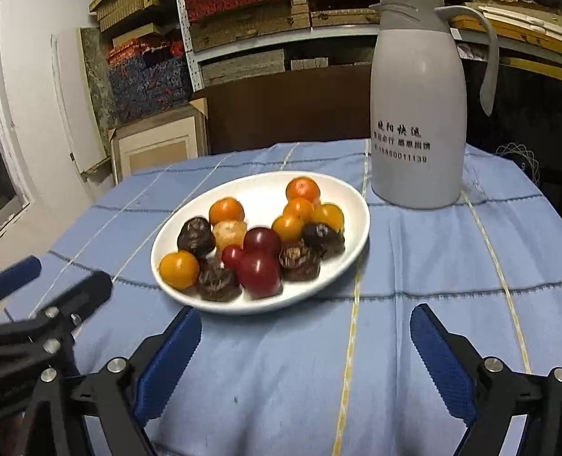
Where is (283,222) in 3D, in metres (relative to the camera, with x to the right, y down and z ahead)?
(0.002, -0.006, 0.295)

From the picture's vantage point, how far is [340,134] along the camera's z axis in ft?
3.554

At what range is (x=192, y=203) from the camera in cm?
38.8

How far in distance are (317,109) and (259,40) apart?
0.403 meters

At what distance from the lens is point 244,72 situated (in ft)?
3.565

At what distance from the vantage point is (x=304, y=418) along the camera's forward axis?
161 mm

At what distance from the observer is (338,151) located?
1.757ft

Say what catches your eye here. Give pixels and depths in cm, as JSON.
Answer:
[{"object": "plate", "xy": [350, 200], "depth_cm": 33.0}]

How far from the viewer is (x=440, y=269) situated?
247mm

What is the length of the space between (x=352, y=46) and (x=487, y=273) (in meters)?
1.103

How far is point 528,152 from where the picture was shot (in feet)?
2.585

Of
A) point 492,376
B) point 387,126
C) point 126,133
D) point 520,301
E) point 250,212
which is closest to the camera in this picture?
point 492,376

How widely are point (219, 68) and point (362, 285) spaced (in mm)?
1211

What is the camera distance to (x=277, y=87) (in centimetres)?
104.8

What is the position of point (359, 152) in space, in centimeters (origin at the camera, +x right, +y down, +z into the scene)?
(15.2, -14.9, 50.9)

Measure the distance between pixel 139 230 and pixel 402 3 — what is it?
50.5cm

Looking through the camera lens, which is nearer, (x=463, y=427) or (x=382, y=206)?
(x=463, y=427)

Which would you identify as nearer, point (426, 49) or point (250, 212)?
point (426, 49)
